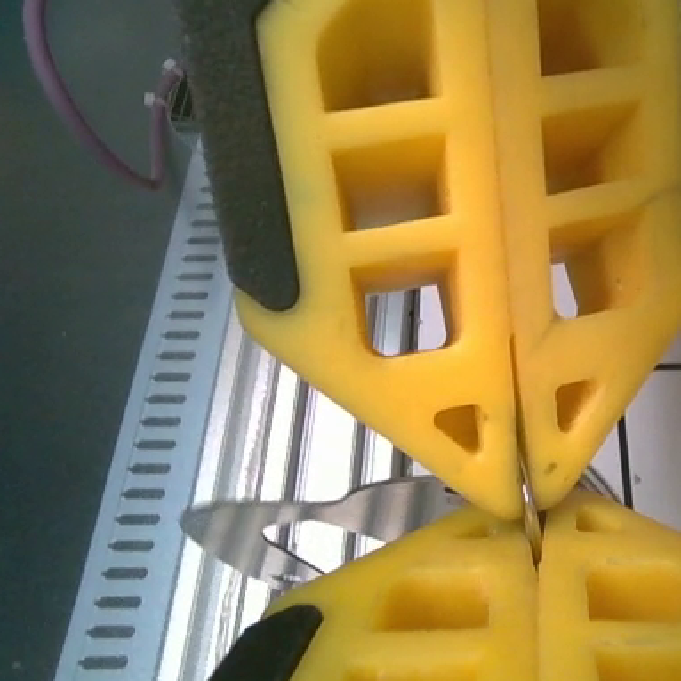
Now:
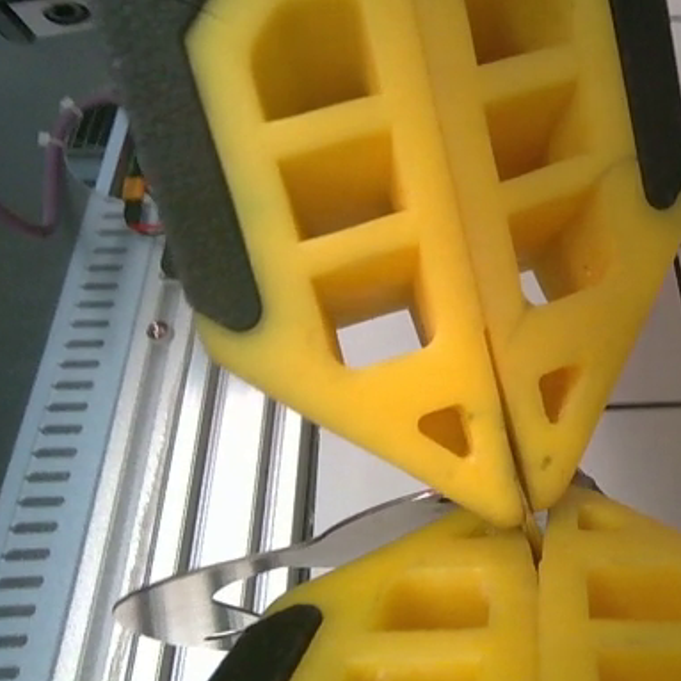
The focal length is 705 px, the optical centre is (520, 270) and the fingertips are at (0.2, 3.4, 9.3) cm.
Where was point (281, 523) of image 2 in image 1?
[382, 451]
